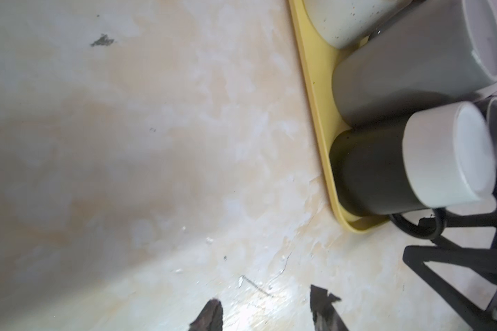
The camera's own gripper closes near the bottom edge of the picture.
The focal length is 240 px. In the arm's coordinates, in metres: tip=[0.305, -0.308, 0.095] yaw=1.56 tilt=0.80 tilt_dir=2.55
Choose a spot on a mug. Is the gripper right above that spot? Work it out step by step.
Mug: pixel (435, 57)
Going straight down, the gripper lands at: (204, 276)
Offset right in the image ~ 0.135 m
Offset up in the image ~ 0.145 m
Image right, in the arm's axes = (cos(yaw), sin(yaw)) = (cos(1.56), sin(1.56)) = (0.011, 1.000)
Image up, in the arm's axes = (-sin(yaw), cos(yaw)) = (-1.000, 0.011)
Move = offset right * image right + offset up * image up = 0.135 * (0.011, 1.000) + 0.145 * (-1.000, 0.011) = (-0.144, 0.137) m
Goal = tip + move = (0.305, -0.308) + (-0.144, 0.137) = (0.161, -0.171) m
Length of the move = sqrt((-0.144)**2 + 0.137**2) = 0.199 m
Lined up (within 0.02 m)? 0.199 >= 0.02, so no
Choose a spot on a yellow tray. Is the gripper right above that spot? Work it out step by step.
Yellow tray: pixel (321, 57)
Going straight down, the gripper lands at: (204, 276)
Offset right in the image ~ 0.113 m
Offset up in the image ~ 0.195 m
Image right, in the arm's axes = (cos(yaw), sin(yaw)) = (cos(1.56), sin(1.56)) = (0.011, 1.000)
Image up, in the arm's axes = (-sin(yaw), cos(yaw)) = (-1.000, 0.011)
Move = offset right * image right + offset up * image up = 0.113 * (0.011, 1.000) + 0.195 * (-1.000, 0.011) = (-0.194, 0.115) m
Goal = tip + move = (0.305, -0.308) + (-0.194, 0.115) = (0.111, -0.193) m
Length of the move = sqrt((-0.194)**2 + 0.115**2) = 0.226 m
Lined up (within 0.02 m)? 0.226 >= 0.02, so no
